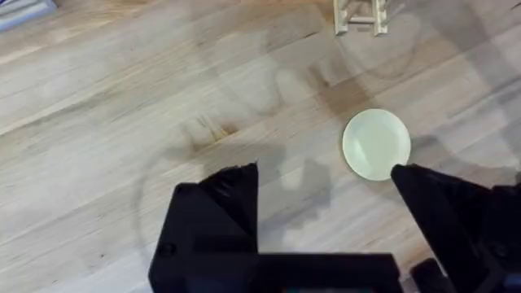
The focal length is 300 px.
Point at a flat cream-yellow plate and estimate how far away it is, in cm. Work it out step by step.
Pixel: (374, 144)
Opposite edges: (350, 167), (401, 119)
Apparent span = sqrt((401 - 350)**2 + (167 - 119)**2) = 70 px
Actual span ~ 11.7 cm
Depth = focal length * actual span / apparent span = 300 * 11.7 / 70 = 50.1 cm
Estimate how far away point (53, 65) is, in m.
0.43
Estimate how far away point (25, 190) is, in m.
0.41
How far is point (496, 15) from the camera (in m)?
0.53
